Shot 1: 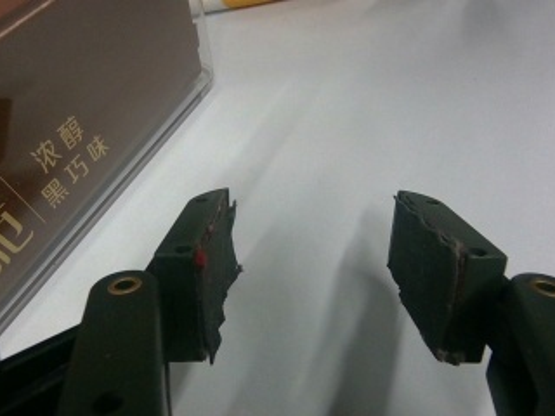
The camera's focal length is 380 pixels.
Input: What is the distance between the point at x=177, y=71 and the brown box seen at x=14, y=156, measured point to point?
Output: 2.5 in
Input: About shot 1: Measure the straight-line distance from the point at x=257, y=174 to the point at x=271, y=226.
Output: 0.9 in
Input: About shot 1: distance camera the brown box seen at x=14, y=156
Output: 3.4 in
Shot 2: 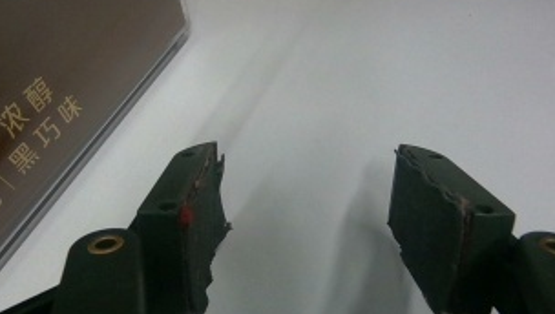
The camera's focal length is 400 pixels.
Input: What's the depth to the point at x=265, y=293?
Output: 4.1 in
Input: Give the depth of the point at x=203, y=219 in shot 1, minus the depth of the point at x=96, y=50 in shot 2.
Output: -1.2 in
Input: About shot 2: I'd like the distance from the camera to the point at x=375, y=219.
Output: 4.5 in
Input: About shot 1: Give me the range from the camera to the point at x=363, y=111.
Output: 5.9 in
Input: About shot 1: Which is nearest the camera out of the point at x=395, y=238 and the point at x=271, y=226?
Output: The point at x=395, y=238
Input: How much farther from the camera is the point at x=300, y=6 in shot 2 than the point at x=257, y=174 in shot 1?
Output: 1.3 in
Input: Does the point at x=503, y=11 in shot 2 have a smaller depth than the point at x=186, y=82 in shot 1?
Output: No
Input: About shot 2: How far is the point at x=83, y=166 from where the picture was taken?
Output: 4.9 in
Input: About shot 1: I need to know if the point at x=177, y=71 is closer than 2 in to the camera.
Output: No
